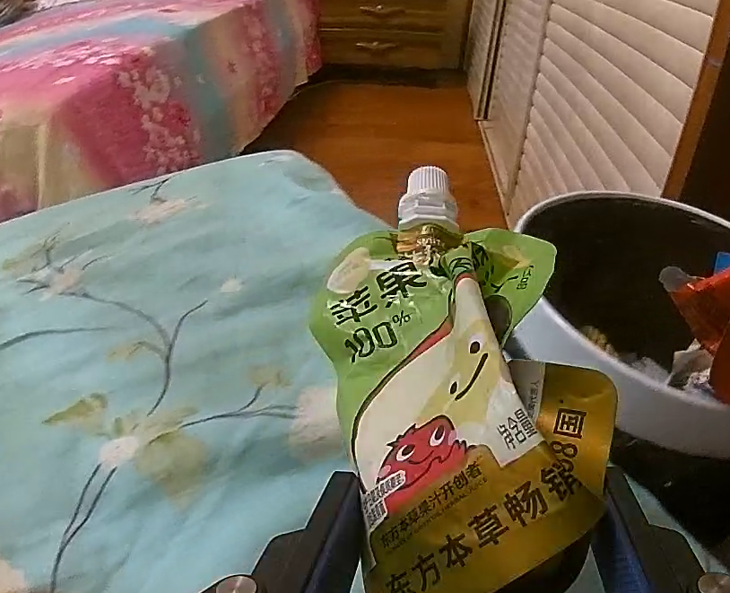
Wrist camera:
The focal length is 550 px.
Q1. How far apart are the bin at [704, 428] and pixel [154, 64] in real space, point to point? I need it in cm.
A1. Estimated: 88 cm.

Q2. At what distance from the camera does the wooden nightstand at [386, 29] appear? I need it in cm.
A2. The camera is 189 cm from the wooden nightstand at [386, 29].

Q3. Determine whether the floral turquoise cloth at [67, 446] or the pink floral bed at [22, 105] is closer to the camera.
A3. I'd say the floral turquoise cloth.

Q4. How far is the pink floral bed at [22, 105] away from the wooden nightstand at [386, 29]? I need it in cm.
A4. Best guess: 159 cm.

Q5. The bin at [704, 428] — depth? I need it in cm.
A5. That's 18 cm.

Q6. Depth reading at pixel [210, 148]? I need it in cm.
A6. The camera is 98 cm from pixel [210, 148].

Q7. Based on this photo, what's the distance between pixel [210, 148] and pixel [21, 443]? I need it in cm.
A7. Looks like 85 cm.

